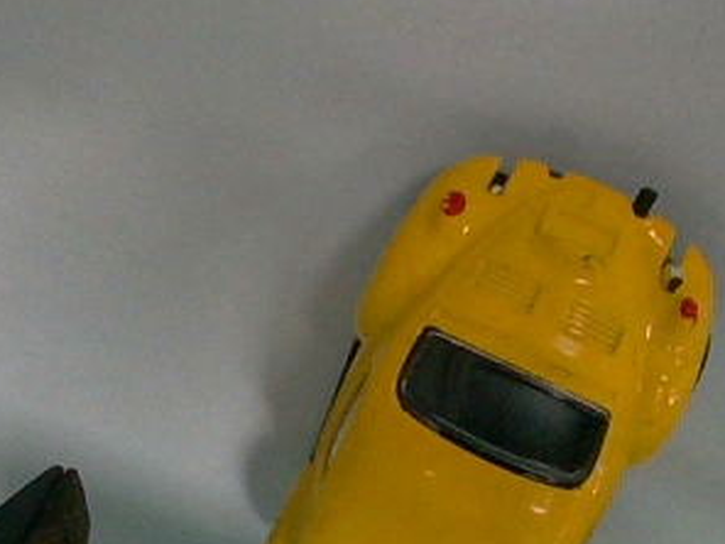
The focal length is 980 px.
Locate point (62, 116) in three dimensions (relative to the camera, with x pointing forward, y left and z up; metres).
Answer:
(0.169, 0.052, 0.027)

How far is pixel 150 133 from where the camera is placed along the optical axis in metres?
0.165

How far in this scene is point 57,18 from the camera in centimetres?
15.9

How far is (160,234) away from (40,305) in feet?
0.125

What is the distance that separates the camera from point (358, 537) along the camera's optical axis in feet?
0.461

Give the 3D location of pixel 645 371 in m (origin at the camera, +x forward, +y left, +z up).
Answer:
(0.125, -0.036, -0.013)

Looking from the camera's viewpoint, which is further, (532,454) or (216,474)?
(216,474)

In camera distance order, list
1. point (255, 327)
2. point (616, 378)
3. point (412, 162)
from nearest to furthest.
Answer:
point (616, 378) < point (412, 162) < point (255, 327)

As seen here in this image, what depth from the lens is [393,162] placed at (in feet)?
0.500

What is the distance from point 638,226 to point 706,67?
0.080 ft

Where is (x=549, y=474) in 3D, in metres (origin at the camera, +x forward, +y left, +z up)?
(0.124, -0.024, -0.026)

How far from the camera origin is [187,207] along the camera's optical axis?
170 millimetres

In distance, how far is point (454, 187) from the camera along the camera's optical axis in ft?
0.435

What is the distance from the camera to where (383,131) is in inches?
5.91

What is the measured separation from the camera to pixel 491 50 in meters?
0.138

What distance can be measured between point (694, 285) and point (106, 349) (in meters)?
0.119

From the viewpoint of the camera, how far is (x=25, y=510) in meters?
0.089

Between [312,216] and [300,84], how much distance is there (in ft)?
0.076

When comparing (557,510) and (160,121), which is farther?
(160,121)

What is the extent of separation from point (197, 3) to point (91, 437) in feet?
0.345

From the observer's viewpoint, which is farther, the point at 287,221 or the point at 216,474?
the point at 216,474

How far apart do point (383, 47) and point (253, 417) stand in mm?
83

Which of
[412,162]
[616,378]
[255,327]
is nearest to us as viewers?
[616,378]
